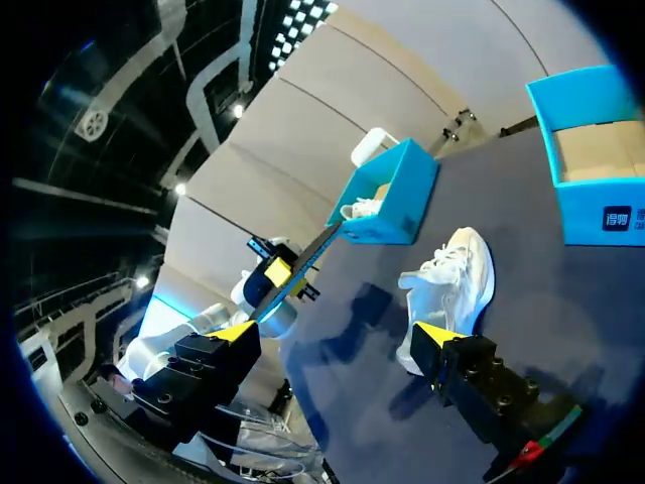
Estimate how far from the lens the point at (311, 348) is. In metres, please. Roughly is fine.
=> 0.74 metres
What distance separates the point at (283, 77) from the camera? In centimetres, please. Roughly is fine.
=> 152 centimetres
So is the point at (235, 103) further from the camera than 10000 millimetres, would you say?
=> no
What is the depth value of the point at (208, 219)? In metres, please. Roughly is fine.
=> 1.51 metres
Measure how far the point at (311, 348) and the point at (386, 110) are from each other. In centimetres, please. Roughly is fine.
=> 215 centimetres
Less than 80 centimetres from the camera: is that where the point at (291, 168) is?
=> no
